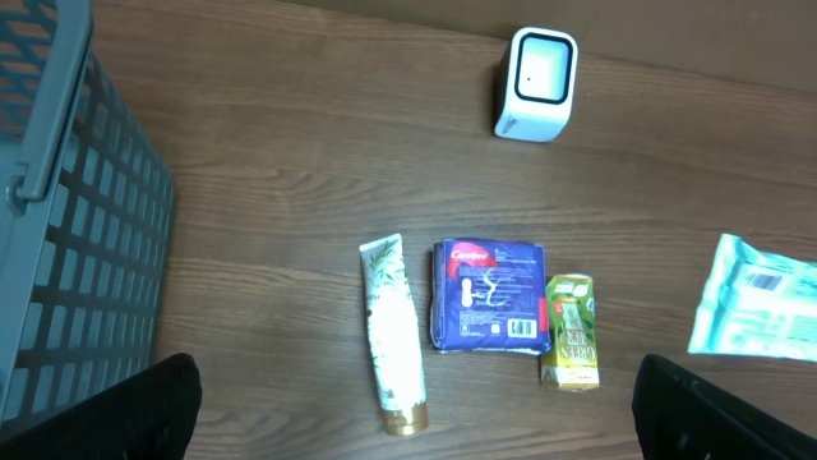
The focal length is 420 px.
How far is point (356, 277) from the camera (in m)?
0.500
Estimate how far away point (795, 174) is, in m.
0.645
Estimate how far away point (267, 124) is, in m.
0.530
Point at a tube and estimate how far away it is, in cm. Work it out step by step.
Position in the image: (389, 306)
Endpoints: (382, 239), (404, 435)
Apparent size = sqrt((404 - 382)^2 + (435 - 239)^2) = 197 px
Real size: about 20.9 cm
Depth = focal length * real size / apparent size = 420 * 20.9 / 197 = 44.6 cm
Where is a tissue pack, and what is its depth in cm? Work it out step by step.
Position in the image: (489, 304)
Endpoints: (434, 293), (545, 298)
Apparent size = sqrt((545 - 434)^2 + (298 - 293)^2) = 111 px
Real size: about 12.6 cm
Depth = focal length * real size / apparent size = 420 * 12.6 / 111 = 47.7 cm
